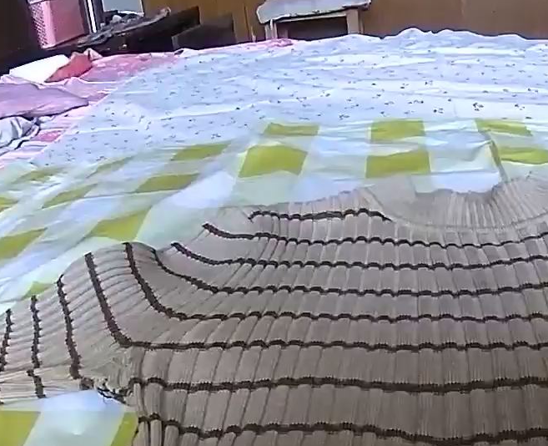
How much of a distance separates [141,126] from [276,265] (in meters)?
0.55

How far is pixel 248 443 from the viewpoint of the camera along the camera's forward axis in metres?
0.26

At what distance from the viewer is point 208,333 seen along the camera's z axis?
0.33 meters

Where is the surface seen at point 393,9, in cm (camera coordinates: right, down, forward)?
(42.1, -81.4, 222.0)

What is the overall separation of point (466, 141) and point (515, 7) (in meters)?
1.85

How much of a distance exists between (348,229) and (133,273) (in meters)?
0.14

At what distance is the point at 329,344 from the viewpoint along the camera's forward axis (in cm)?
30.7

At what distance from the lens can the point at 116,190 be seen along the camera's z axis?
60.0 centimetres

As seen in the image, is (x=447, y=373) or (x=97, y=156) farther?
(x=97, y=156)

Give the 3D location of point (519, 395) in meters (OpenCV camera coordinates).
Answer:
(0.109, 0.074, 0.254)

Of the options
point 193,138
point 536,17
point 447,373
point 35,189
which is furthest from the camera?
point 536,17

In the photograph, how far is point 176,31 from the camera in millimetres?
1717

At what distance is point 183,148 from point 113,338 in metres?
0.42

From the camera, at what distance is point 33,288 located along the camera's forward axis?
0.41m

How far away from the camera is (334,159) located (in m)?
0.57

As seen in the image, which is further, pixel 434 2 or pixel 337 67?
pixel 434 2

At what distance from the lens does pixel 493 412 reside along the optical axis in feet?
0.82

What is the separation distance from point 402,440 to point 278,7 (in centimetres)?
201.1

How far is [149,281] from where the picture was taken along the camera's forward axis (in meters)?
0.37

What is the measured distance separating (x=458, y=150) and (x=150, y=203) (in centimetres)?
27.6

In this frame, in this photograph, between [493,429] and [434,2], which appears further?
[434,2]

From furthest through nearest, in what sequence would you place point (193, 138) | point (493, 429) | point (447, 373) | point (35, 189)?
point (193, 138), point (35, 189), point (447, 373), point (493, 429)

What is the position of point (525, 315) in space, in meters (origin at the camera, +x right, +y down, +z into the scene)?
(0.132, 0.046, 0.307)
